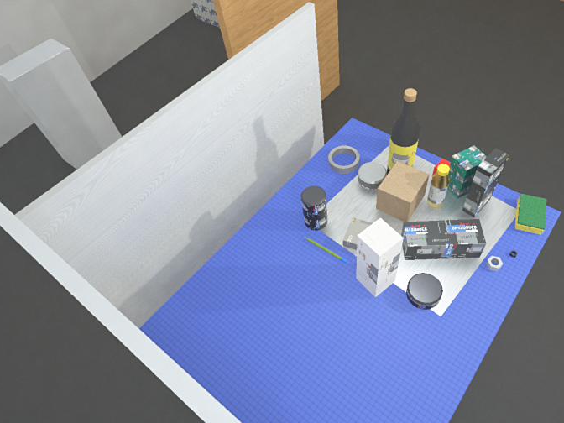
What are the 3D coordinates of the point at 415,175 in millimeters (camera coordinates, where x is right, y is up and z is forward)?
(365, 97, 1128)

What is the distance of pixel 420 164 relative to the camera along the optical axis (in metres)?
1.272

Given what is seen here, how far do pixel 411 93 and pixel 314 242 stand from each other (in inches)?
17.98

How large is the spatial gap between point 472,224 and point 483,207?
14.1cm

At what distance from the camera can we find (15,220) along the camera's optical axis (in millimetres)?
589

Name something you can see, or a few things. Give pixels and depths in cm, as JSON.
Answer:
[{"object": "bottle", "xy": [404, 133], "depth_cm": 108.7}, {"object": "can", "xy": [424, 290], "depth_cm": 99.2}]

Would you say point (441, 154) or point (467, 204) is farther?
point (441, 154)

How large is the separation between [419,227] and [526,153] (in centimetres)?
173.1

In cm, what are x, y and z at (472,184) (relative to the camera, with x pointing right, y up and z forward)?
(49.2, 7.0, 105.6)

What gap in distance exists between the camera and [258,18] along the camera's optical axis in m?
2.053

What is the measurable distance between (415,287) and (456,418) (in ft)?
3.159

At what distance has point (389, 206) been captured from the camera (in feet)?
3.759

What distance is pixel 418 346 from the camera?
95.3 centimetres

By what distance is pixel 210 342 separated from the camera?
3.384 ft

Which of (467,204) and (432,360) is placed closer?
(432,360)

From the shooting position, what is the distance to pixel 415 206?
1.144m

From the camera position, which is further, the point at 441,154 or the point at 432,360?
the point at 441,154

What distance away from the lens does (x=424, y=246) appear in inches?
40.41
